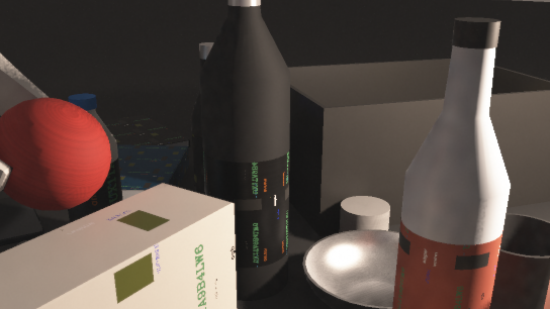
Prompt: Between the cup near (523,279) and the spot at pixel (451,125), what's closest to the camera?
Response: The spot at pixel (451,125)

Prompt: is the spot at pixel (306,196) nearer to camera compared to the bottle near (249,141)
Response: No

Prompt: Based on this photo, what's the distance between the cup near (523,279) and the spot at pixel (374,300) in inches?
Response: ~6.3 inches

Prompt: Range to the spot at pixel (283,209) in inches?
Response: ~23.3 inches

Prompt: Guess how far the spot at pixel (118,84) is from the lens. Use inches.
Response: ~62.8 inches

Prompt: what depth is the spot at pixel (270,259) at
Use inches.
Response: ~23.4 inches

